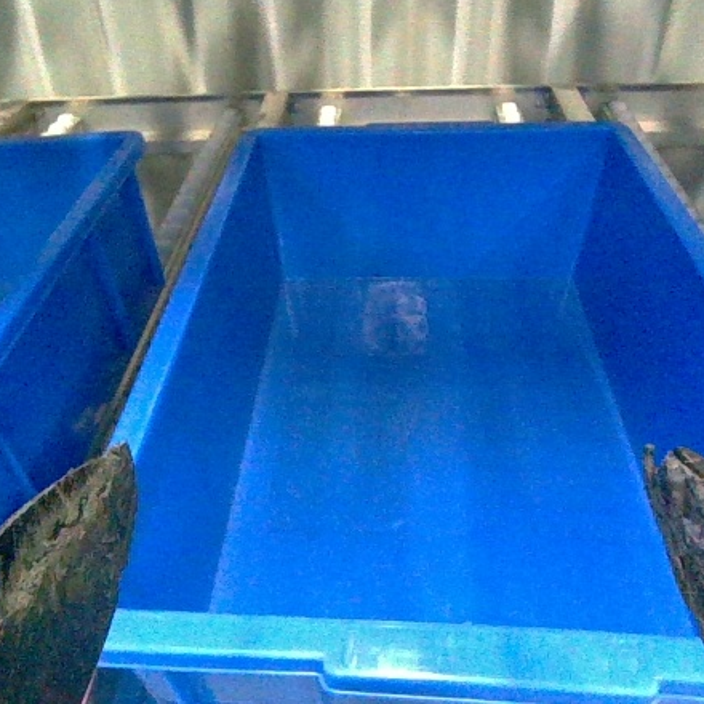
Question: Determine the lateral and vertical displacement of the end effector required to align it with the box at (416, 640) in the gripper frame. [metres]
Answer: Right 0.021 m; down 0.144 m

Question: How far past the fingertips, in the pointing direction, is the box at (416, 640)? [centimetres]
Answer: Approx. 6.7 cm

